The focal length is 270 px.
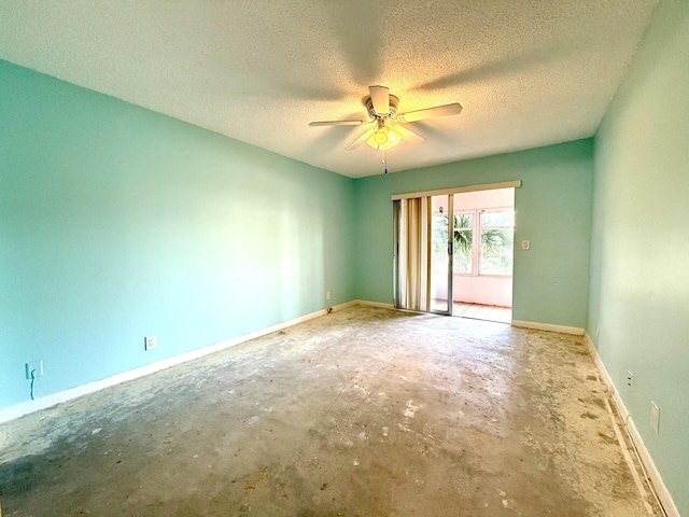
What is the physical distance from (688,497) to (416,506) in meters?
1.03

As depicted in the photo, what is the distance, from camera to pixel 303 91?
2.21 meters

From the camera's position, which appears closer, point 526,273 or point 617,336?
point 617,336

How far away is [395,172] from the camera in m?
4.79

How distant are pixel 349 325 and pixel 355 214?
2259 millimetres

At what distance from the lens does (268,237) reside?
3.70 m

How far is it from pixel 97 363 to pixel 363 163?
389 centimetres

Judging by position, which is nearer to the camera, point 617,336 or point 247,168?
point 617,336

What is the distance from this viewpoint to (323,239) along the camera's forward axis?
4.62m

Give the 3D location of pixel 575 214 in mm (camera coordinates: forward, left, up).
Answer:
(3408, -2895, 547)

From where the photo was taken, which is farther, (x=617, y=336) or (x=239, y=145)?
(x=239, y=145)

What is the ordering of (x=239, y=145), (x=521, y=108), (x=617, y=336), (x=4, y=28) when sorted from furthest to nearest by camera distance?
(x=239, y=145)
(x=521, y=108)
(x=617, y=336)
(x=4, y=28)

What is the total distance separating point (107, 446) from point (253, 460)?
0.92 metres

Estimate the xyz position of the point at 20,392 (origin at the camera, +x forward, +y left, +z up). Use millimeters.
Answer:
(1907, 2270, -940)

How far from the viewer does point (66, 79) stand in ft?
6.73

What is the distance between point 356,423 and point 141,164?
2846 millimetres

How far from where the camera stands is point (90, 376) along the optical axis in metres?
2.21

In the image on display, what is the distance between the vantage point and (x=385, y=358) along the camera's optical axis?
2.83 meters

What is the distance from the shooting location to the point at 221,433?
5.66 feet

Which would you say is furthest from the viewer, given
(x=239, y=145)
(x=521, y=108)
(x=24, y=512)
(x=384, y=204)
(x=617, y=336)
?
(x=384, y=204)

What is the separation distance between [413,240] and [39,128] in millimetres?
4415

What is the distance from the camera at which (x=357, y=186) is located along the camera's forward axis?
5246 mm

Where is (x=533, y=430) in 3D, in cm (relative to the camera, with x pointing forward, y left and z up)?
(169, -117, -107)
